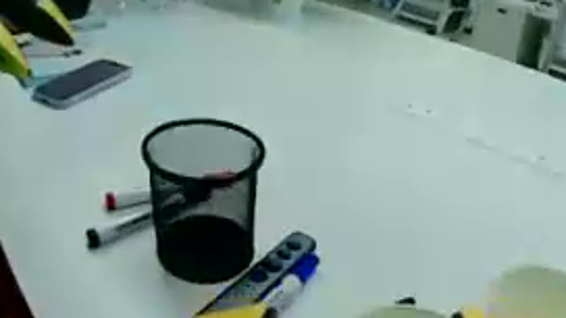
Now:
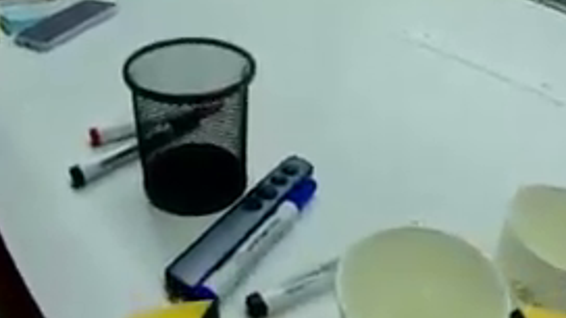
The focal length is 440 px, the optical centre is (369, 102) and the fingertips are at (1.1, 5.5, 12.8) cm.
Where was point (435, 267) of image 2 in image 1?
out of view
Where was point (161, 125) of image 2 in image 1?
[174, 195]
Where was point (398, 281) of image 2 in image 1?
out of view
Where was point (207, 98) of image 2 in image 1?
[219, 180]
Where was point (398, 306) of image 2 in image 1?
out of view
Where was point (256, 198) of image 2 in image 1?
[263, 270]
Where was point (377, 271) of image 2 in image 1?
out of view
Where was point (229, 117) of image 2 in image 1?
[239, 193]
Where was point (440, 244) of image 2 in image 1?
out of view
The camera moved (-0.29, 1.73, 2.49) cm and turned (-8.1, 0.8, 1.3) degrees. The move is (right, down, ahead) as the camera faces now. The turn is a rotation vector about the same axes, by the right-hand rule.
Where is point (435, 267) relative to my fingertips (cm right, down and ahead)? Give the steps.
In image 1: out of view, so can't triangulate
Depth by eye ~ 20.2 cm
Right of the camera ~ 3.2 cm
Down from the camera ~ 8.1 cm
From the fingertips = (right, down, depth) - fingertips = (3.2, 8.1, 20.2) - (1.1, 5.5, 12.8) = (2.1, 2.6, 7.4) cm
Would closing now pinch that exact spot? no
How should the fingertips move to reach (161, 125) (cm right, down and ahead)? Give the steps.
In image 1: (174, 195)
Lens distortion: too large to triangulate
Depth by eye ~ 24.7 cm
Right of the camera ~ -12.8 cm
Down from the camera ~ 1.4 cm
From the fingertips = (right, down, depth) - fingertips = (-12.8, 1.4, 24.7) - (1.1, 5.5, 12.8) = (-13.9, -4.1, 11.9) cm
Would closing now pinch that exact spot? no
